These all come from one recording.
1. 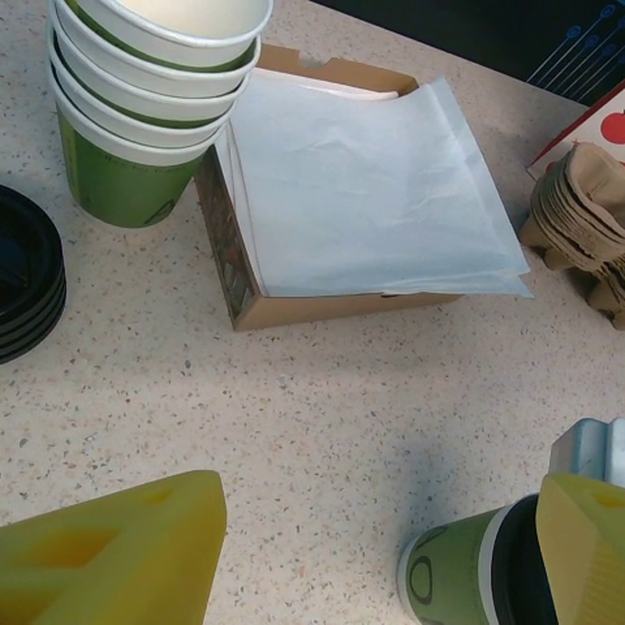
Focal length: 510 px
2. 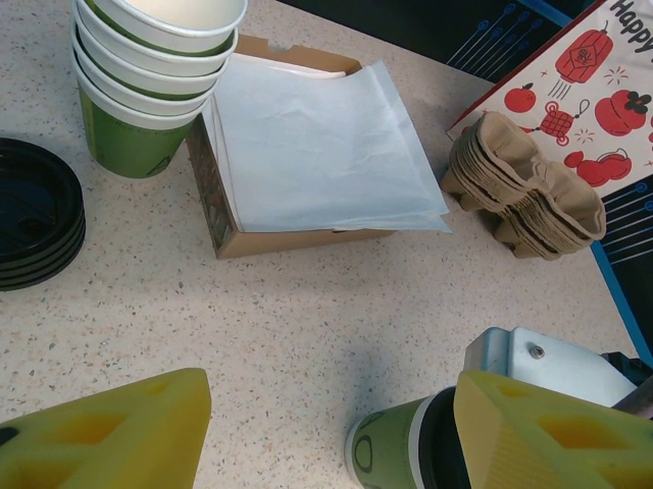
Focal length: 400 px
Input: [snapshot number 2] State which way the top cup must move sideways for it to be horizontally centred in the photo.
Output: right
